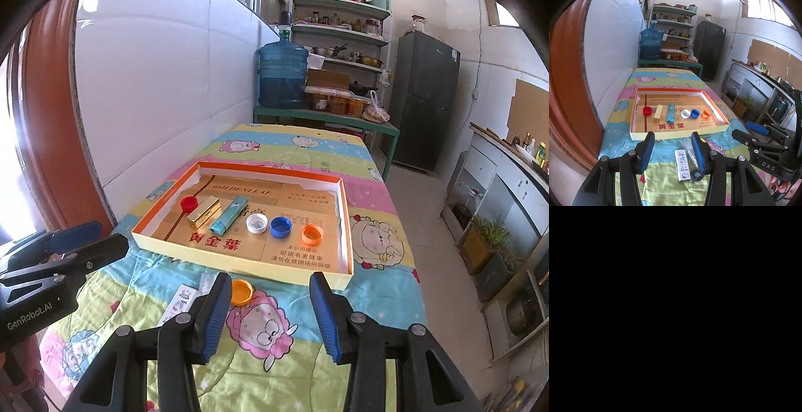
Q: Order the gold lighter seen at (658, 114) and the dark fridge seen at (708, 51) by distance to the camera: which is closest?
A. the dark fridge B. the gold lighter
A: B.
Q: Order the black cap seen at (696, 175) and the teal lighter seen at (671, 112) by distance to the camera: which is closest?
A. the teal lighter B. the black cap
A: B.
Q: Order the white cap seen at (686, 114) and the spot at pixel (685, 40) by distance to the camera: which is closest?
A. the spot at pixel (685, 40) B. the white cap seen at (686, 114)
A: B.
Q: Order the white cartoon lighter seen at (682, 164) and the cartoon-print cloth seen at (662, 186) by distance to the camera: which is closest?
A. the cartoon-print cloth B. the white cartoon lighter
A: A.
